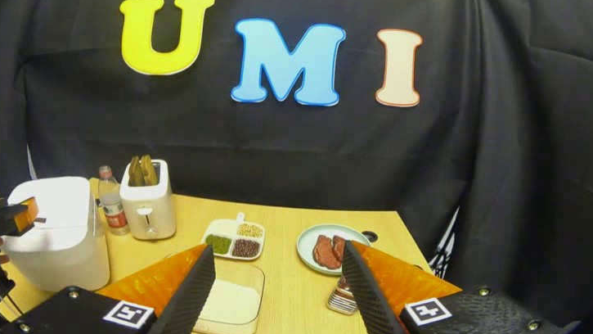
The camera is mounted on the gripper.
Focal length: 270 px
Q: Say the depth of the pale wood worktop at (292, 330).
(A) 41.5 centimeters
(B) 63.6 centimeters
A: A
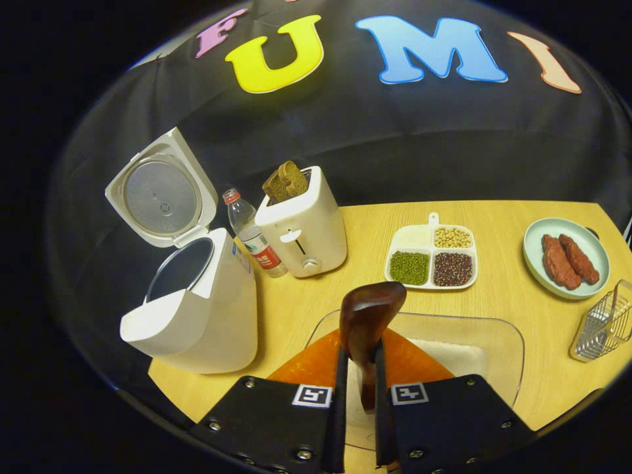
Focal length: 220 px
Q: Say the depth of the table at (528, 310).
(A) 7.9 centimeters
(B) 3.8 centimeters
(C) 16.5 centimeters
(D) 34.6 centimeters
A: C
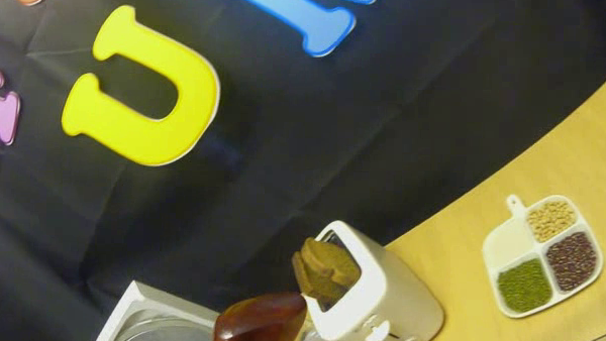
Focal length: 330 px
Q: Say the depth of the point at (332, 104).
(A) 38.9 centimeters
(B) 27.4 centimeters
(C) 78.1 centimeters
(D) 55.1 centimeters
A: D
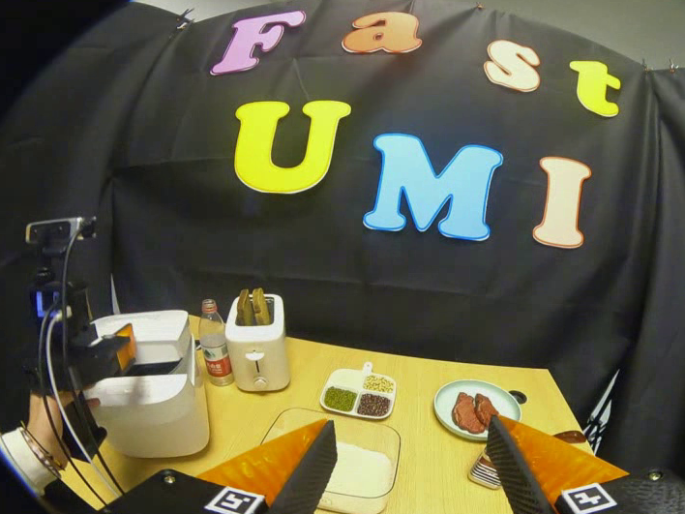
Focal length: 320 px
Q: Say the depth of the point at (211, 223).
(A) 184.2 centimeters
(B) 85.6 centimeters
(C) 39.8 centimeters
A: B
